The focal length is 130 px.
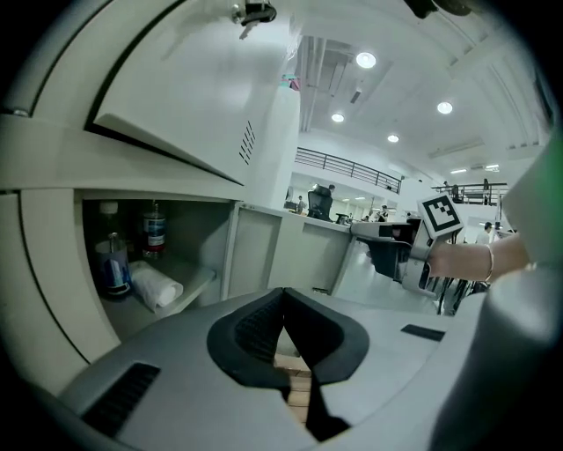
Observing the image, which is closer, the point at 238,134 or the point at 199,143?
the point at 199,143

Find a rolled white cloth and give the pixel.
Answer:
(158,285)

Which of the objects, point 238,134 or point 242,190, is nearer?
point 238,134

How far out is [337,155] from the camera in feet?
17.886

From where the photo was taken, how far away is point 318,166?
5714mm

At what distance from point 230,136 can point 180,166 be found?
80mm

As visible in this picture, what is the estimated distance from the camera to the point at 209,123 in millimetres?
97

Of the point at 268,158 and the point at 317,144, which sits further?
the point at 317,144

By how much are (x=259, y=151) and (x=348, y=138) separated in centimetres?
700.4

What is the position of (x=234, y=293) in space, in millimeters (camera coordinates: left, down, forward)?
(124, 182, 316)

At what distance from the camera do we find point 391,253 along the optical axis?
20.2 cm

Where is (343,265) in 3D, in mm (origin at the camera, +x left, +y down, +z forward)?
(-129, 86, 256)

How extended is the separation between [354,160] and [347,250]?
6.715 meters

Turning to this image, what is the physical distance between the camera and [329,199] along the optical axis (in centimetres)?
240.7

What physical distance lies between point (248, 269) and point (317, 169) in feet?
20.578

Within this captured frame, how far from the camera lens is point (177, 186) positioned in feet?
0.330

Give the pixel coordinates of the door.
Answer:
(291,252)

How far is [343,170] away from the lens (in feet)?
18.139

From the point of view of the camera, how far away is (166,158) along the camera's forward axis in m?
0.080
